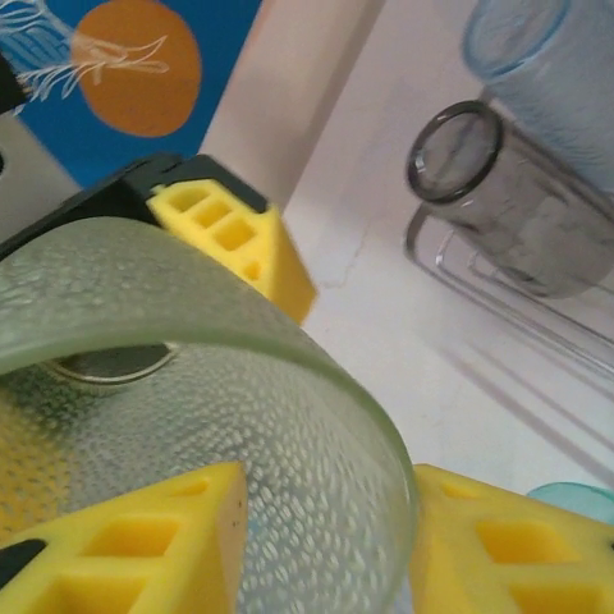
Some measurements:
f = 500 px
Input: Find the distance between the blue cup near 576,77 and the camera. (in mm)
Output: approximately 261 millimeters
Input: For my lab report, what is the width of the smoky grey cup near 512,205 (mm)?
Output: approximately 66 millimeters
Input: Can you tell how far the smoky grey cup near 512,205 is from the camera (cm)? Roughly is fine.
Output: approximately 28 centimeters
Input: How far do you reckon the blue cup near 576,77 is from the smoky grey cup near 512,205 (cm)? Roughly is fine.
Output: approximately 7 centimeters
